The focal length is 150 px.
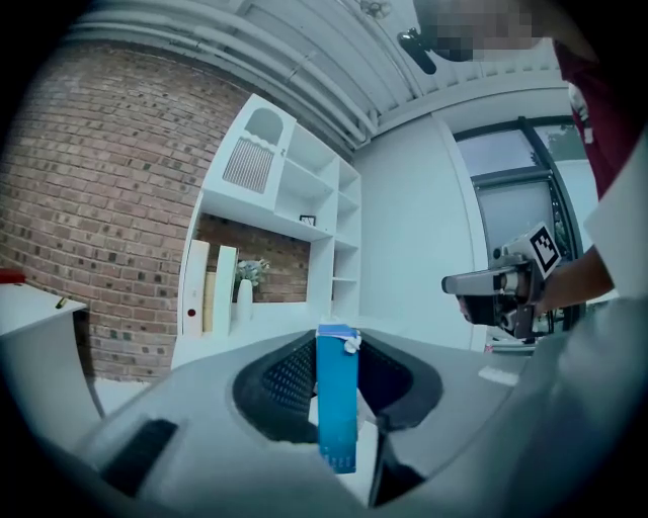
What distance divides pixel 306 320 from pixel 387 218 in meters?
1.088

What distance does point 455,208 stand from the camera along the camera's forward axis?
91.8cm

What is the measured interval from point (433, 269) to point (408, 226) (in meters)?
0.406

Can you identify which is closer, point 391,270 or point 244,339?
point 244,339

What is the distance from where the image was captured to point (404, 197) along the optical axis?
1218 millimetres

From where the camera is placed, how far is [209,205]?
0.552 m

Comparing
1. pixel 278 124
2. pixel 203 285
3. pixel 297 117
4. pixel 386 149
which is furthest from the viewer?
pixel 386 149

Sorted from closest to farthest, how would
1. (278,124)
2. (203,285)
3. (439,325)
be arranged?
(203,285) → (278,124) → (439,325)

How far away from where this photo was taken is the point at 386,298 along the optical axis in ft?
3.926

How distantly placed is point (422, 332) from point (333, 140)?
207.3 centimetres

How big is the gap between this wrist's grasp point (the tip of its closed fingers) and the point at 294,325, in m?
0.666

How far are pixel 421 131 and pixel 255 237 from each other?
1832 mm

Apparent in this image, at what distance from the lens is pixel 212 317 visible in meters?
0.468

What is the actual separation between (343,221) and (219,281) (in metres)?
0.984

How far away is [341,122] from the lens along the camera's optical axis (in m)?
1.209

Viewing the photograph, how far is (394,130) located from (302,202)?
1.467 m

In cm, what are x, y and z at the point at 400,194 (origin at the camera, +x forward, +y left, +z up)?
(124.7, -65.4, 56.7)

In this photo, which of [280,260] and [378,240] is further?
[378,240]

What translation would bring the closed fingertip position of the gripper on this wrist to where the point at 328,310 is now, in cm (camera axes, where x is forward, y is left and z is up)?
(73.5, 0.3, -24.7)

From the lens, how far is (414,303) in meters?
1.036

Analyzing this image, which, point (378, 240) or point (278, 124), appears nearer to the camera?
point (278, 124)

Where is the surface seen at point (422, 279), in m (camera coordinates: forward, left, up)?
(1.026, -0.705, -0.166)

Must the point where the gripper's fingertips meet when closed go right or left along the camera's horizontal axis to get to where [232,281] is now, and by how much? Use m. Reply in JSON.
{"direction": "left", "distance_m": 0.343}

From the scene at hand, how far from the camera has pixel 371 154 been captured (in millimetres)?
1553

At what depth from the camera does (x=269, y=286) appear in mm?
912

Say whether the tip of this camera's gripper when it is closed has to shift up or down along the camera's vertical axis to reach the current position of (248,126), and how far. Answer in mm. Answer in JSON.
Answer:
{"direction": "up", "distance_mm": 674}

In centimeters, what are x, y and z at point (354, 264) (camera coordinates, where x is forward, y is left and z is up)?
(109.9, -19.8, -5.1)
